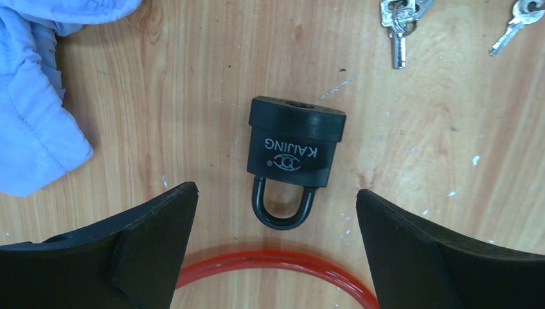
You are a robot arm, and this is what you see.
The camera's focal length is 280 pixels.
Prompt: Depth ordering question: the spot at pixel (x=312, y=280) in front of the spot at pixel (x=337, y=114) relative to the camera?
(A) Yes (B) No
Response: B

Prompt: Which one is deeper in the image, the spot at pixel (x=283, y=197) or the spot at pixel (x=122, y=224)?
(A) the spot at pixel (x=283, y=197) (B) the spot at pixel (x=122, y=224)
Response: A

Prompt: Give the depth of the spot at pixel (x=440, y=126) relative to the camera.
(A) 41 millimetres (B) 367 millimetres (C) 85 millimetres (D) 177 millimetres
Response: D

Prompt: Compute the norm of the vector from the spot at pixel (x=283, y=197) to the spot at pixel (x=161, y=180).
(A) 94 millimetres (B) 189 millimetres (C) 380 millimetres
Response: A

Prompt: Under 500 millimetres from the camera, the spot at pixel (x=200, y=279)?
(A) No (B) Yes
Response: B

